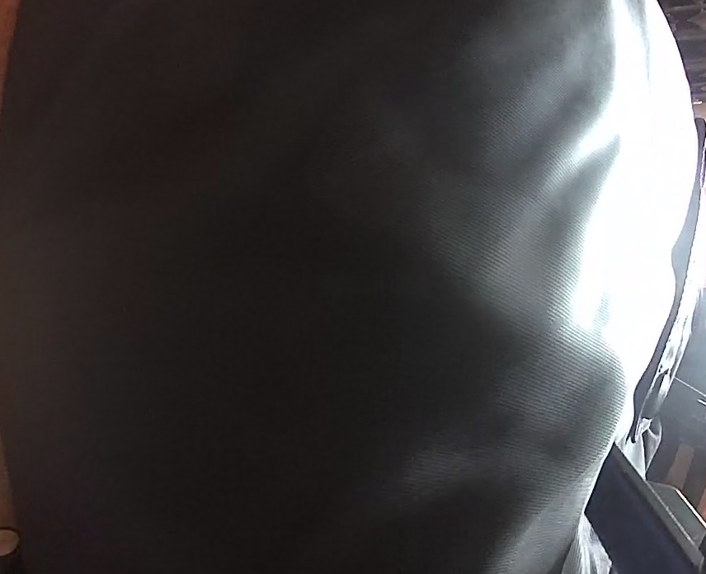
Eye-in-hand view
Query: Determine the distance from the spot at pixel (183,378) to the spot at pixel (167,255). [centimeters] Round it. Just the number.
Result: 2
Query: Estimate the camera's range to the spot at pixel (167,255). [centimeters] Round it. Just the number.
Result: 7
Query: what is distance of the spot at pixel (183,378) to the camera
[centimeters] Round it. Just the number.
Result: 7
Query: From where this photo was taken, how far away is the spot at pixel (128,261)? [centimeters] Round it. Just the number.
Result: 7
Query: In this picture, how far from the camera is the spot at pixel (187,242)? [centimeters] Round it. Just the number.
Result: 7
